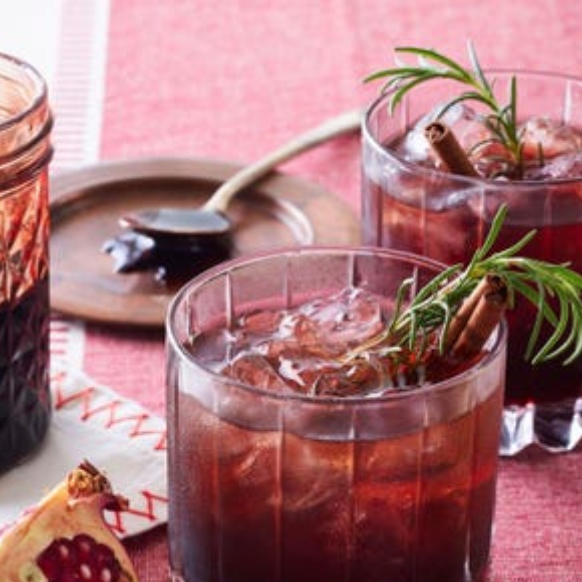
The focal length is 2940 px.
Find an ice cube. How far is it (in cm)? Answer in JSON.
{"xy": [255, 372], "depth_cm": 77.4}
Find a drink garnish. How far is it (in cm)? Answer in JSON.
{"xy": [468, 93], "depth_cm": 91.0}
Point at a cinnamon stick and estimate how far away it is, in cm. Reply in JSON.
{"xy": [476, 318], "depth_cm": 76.6}
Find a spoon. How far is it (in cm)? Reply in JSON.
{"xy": [207, 221], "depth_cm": 98.5}
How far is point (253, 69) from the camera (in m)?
1.126
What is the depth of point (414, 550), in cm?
77.5
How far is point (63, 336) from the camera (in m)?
0.947
